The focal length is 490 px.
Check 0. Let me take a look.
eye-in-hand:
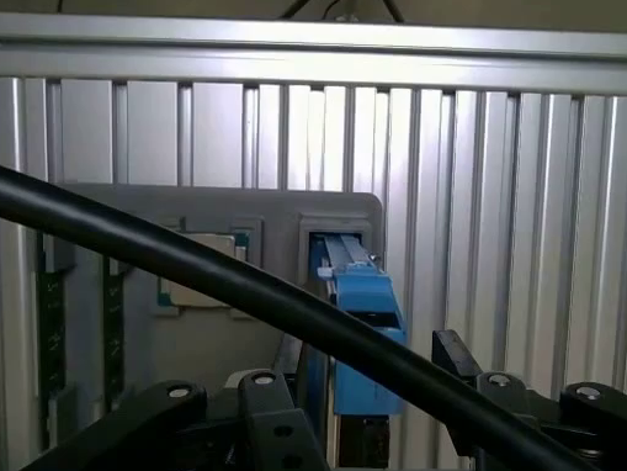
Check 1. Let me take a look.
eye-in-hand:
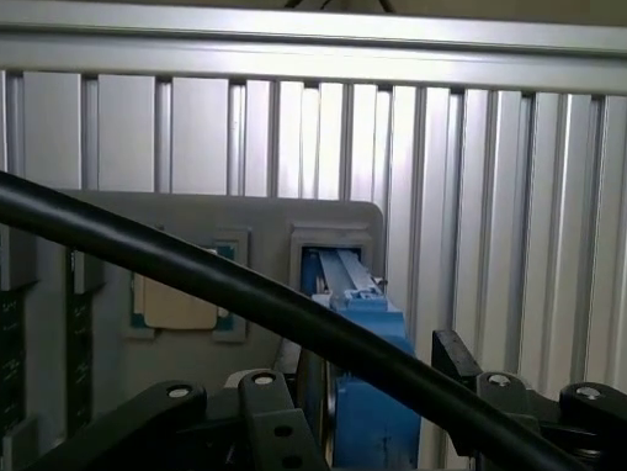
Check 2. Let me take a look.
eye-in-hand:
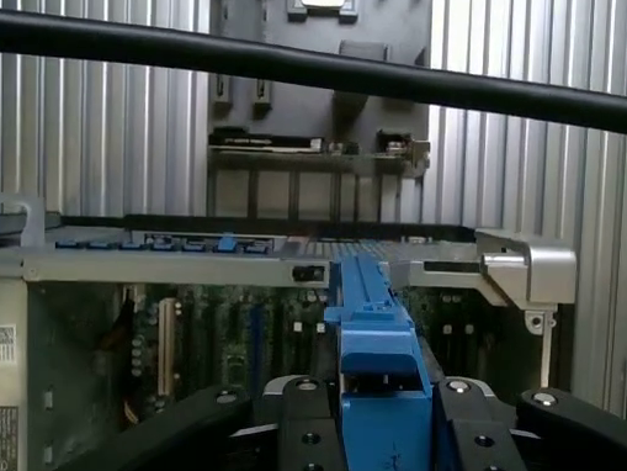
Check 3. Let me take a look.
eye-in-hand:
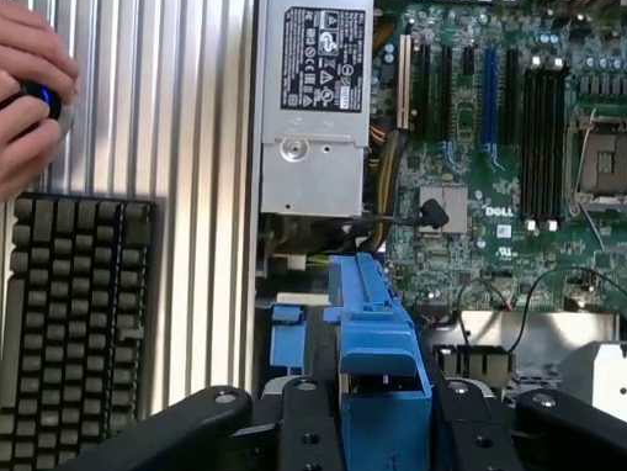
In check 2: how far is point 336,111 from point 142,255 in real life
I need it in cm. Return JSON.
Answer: {"result_cm": 23.1}
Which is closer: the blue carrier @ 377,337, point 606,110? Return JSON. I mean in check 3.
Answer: {"result": "blue carrier @ 377,337"}
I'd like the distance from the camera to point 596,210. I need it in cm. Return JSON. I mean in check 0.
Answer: {"result_cm": 29.6}
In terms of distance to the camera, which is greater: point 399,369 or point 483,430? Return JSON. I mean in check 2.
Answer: {"result": "point 399,369"}
